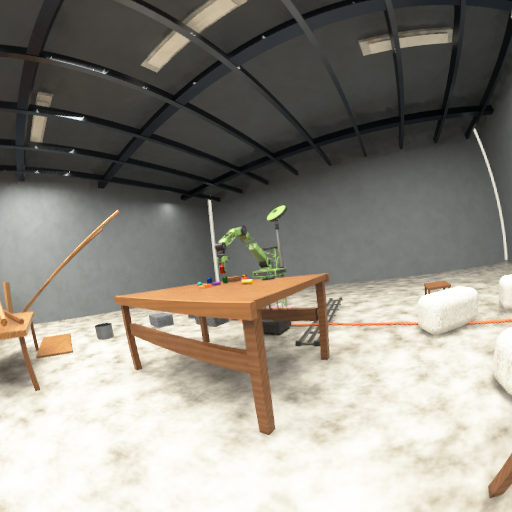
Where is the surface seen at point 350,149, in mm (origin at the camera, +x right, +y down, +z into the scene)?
(3407, -3840, 6729)

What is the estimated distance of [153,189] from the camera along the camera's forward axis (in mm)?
7900

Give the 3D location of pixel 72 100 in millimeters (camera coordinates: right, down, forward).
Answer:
(-3808, -3227, 2535)

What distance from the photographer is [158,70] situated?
2574 mm

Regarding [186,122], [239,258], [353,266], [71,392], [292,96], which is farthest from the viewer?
[239,258]

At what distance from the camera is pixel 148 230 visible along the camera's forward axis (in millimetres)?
7599

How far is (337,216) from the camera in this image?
720.5 cm

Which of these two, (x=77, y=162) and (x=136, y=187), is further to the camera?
(x=136, y=187)

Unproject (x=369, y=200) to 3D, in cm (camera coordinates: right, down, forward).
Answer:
(382.5, -187.0, 652.3)

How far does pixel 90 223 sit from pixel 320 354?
740.0 centimetres

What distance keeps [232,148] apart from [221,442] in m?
7.10

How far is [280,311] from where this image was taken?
7.039 ft

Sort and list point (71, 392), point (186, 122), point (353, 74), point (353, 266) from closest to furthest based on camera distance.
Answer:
point (71, 392)
point (353, 74)
point (186, 122)
point (353, 266)

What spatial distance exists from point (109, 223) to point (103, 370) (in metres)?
6.03

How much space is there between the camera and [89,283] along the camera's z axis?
548.3 centimetres

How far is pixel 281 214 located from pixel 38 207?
706.8 centimetres

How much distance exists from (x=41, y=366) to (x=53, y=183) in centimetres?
598.9

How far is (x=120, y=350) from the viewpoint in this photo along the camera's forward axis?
2.54m

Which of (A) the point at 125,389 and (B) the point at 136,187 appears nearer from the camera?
(A) the point at 125,389

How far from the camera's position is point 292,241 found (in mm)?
8236

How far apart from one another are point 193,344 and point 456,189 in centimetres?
814.4

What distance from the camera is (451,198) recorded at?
15.919 feet

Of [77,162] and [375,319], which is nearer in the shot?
[375,319]
